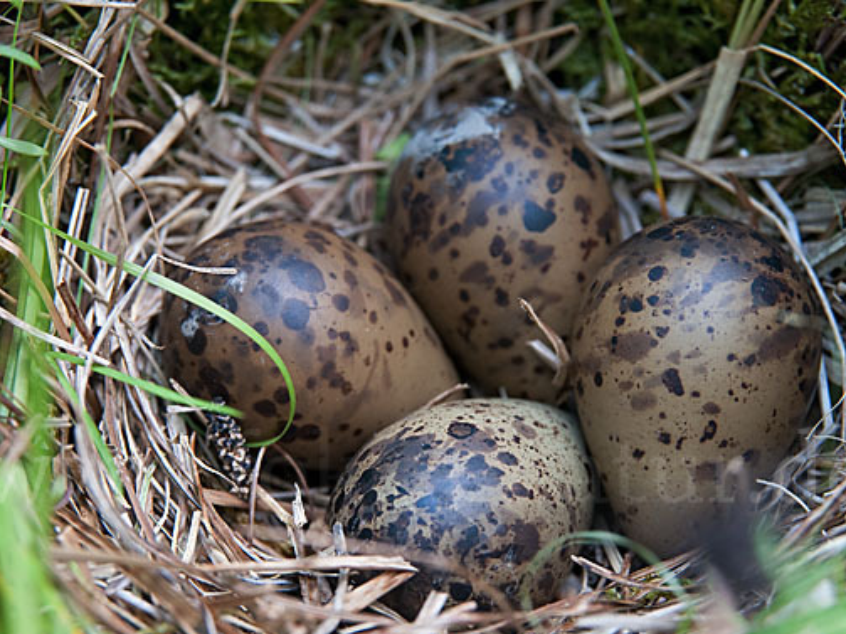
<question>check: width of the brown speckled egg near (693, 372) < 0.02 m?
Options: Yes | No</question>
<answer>No</answer>
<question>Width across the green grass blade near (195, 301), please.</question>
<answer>0.002 m</answer>
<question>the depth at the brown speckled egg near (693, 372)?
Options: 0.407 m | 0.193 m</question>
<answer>0.193 m</answer>
